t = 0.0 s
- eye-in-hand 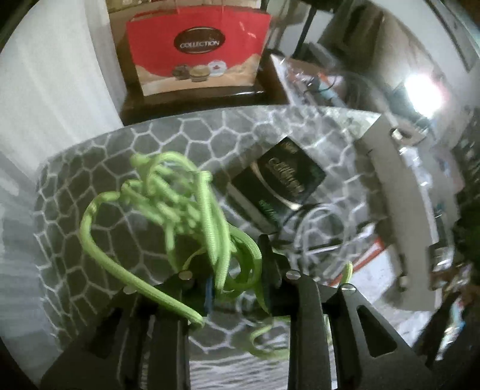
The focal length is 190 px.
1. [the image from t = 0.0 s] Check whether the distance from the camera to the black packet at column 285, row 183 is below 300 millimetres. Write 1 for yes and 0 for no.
1
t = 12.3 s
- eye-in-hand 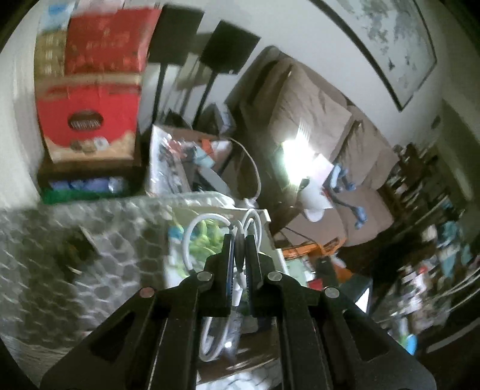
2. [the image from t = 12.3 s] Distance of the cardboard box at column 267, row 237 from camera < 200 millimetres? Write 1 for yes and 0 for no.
0
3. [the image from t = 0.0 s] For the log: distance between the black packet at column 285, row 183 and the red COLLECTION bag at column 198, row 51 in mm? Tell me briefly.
It comes to 414 millimetres.
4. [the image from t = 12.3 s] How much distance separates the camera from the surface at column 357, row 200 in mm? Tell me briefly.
Its depth is about 1233 millimetres.
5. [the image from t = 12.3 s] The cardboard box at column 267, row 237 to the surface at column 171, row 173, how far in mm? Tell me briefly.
Roughly 395 millimetres in a straight line.
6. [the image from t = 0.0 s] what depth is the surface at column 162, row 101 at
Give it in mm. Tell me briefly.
Its depth is about 435 millimetres.
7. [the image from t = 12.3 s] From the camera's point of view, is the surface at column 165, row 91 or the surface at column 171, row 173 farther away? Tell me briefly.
The surface at column 165, row 91, I'd say.
